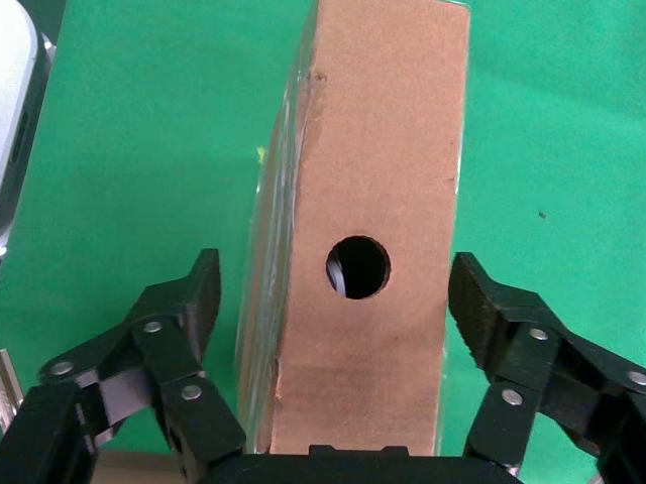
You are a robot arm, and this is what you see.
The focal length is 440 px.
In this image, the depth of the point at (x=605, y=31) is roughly 43.6 centimeters.
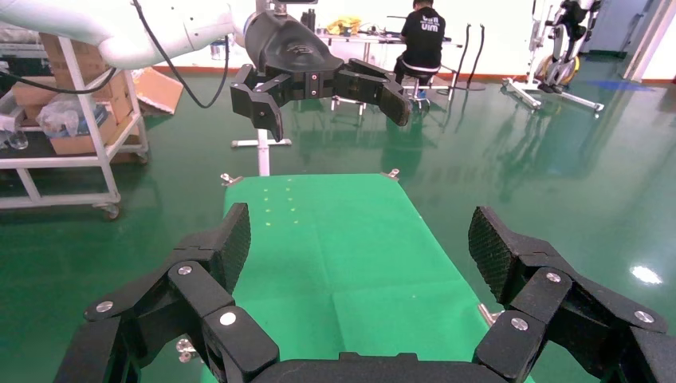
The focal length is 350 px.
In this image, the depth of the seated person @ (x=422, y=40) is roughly 330.2 centimeters.
